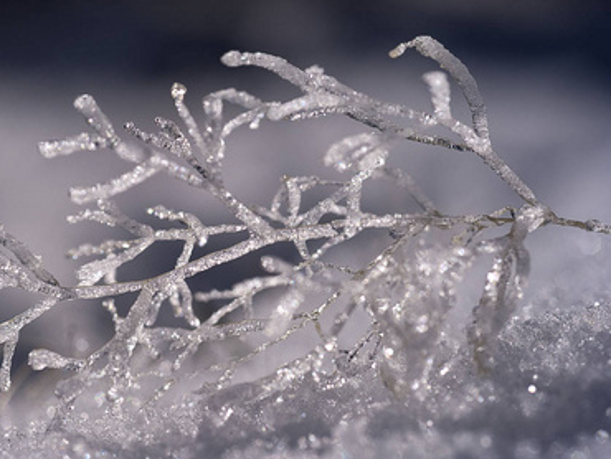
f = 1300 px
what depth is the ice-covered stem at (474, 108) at 14.1 centimeters
